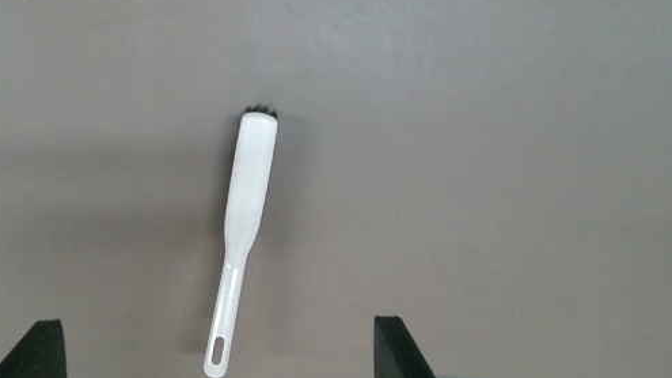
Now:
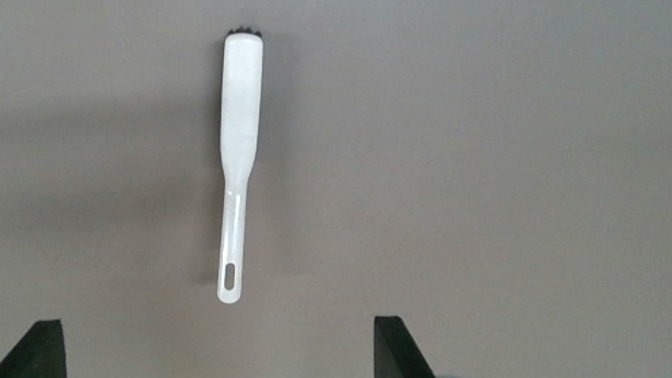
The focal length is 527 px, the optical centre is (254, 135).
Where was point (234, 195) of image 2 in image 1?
[232, 268]
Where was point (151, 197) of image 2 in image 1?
[150, 260]
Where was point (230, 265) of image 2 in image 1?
[219, 339]
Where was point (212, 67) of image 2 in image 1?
[226, 140]
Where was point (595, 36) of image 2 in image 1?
[602, 152]
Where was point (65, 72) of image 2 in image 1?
[85, 128]
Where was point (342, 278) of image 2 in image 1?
[332, 365]
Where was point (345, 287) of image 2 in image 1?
[333, 376]
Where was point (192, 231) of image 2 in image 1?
[186, 299]
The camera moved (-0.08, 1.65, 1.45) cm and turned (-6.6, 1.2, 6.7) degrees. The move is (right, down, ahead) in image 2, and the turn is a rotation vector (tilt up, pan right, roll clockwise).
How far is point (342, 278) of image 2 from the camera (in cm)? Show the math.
In image 1: (332, 365)
Lens distortion: small
With the camera's turn undone = (332, 365) rotated by (6.6, -1.2, -6.7) degrees = (340, 286)
Disparity in y = 286 - 278 = 8 px, too small to triangulate
Estimated depth ≈ 63.3 cm
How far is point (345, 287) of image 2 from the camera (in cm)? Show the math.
In image 1: (333, 376)
Lens distortion: small
With the camera's turn undone = (333, 376) rotated by (6.6, -1.2, -6.7) degrees = (341, 296)
Disparity in y = 296 - 287 = 9 px, too small to triangulate
Estimated depth ≈ 63.6 cm
